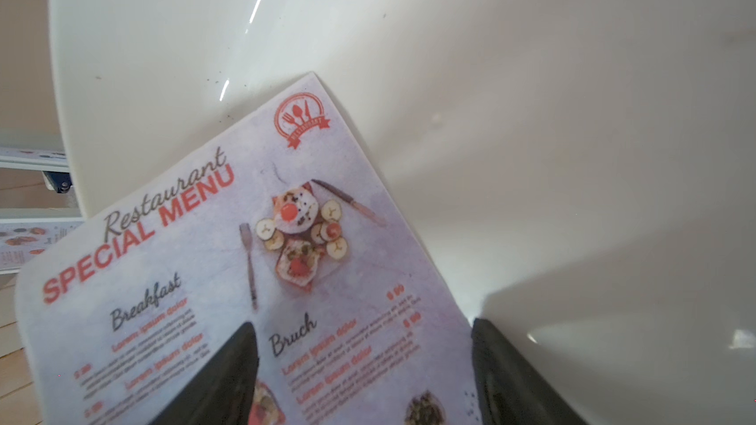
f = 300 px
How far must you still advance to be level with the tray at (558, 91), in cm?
1.3 cm
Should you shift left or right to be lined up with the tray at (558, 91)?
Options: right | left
right
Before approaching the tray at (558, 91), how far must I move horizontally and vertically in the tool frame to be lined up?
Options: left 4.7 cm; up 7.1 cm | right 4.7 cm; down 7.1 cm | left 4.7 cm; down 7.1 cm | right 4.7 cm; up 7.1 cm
right 4.7 cm; up 7.1 cm
